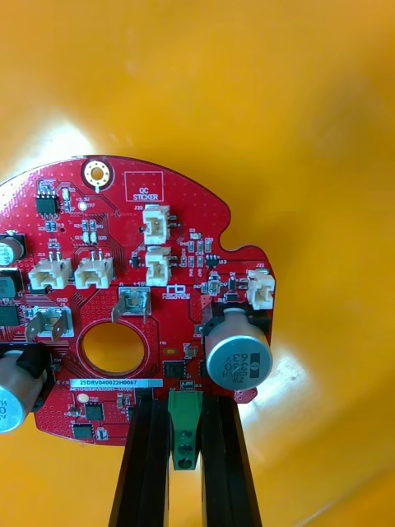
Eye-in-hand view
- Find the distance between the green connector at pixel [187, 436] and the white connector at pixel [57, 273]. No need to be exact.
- Best guess: 58 mm.
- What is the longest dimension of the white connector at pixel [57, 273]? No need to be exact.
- Around 10 mm long.
